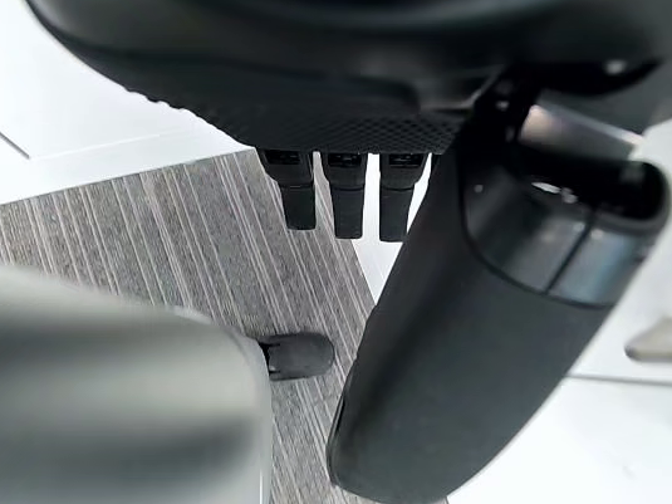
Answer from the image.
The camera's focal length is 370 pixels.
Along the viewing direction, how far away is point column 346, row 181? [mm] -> 129 millimeters
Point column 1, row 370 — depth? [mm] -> 117 millimeters
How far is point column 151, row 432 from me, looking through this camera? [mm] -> 145 millimeters
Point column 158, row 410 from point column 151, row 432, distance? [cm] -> 1.6 centimeters
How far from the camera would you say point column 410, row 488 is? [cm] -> 7.3 centimeters
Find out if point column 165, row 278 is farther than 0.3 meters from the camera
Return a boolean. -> True
